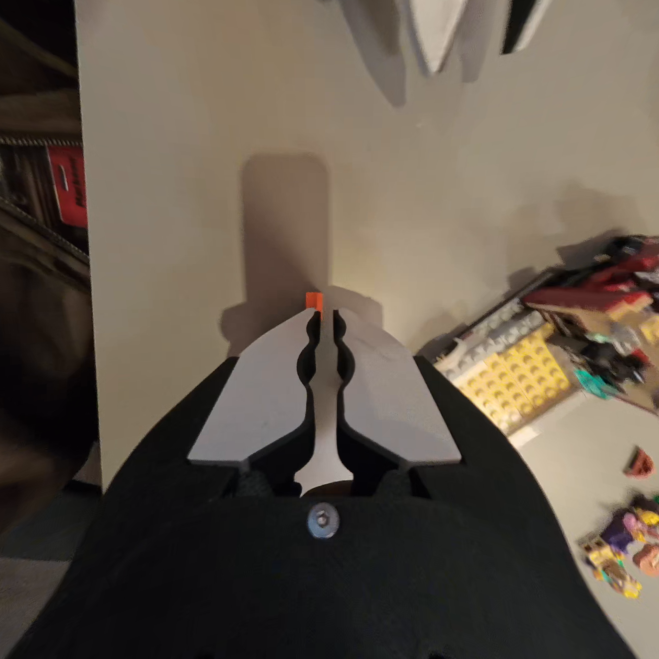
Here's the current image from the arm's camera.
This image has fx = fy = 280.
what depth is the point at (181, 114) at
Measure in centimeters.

14.5 cm

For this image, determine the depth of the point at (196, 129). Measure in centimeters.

14.7 cm

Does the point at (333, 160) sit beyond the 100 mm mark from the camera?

yes

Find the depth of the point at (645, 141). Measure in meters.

0.153 m

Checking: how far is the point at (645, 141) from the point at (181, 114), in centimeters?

25.3 cm

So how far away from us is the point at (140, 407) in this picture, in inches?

6.8 in

